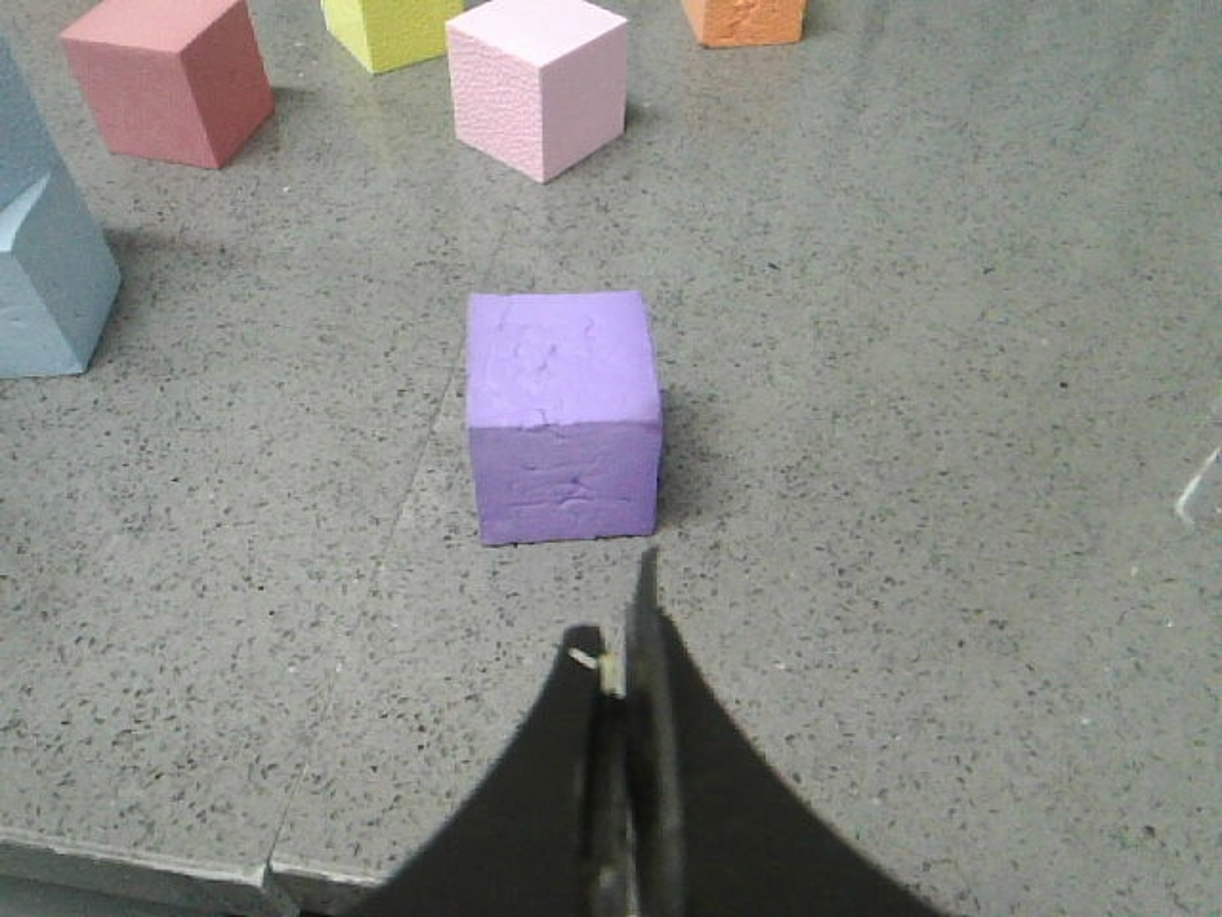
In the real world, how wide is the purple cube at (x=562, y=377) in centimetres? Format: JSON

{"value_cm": 5.7}

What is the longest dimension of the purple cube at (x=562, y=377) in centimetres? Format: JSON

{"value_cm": 8.0}

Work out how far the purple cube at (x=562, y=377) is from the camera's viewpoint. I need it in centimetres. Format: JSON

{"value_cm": 28.6}

